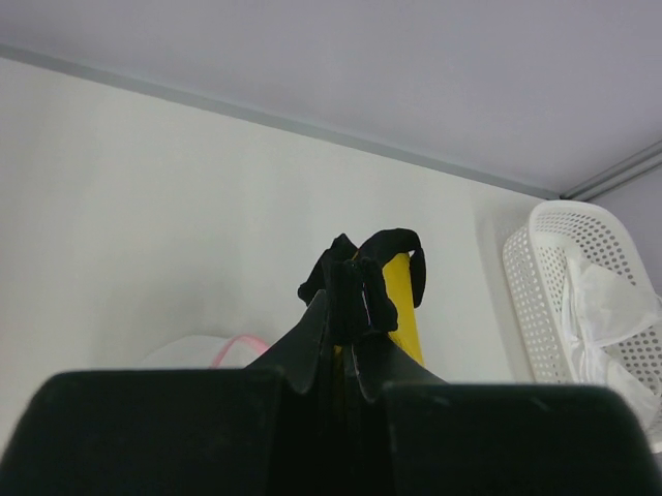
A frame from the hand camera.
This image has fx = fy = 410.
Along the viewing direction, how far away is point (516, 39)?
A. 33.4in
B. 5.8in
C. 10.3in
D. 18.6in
D
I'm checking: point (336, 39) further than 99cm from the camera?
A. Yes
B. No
B
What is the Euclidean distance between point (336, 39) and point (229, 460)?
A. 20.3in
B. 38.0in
A
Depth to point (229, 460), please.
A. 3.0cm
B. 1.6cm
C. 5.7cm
A
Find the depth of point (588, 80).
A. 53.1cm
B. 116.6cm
A
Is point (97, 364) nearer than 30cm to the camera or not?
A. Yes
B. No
B
